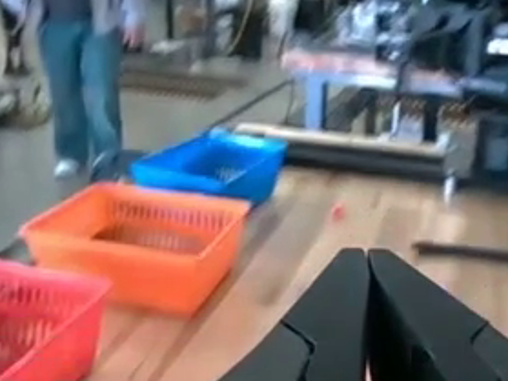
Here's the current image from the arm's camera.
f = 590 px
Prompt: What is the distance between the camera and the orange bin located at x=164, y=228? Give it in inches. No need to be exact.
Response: 21 inches or so.

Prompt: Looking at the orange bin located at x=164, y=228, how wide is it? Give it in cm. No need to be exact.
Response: 16 centimeters wide.

